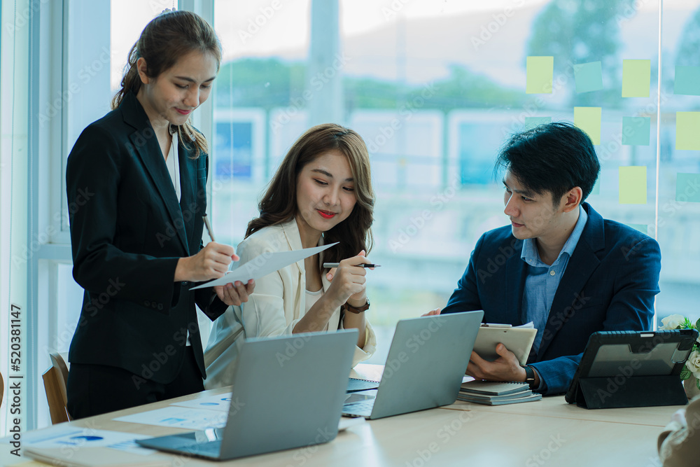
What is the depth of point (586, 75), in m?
4.733
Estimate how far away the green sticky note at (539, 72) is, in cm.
479.3
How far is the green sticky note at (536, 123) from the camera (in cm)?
479.7
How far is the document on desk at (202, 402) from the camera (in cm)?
401.4
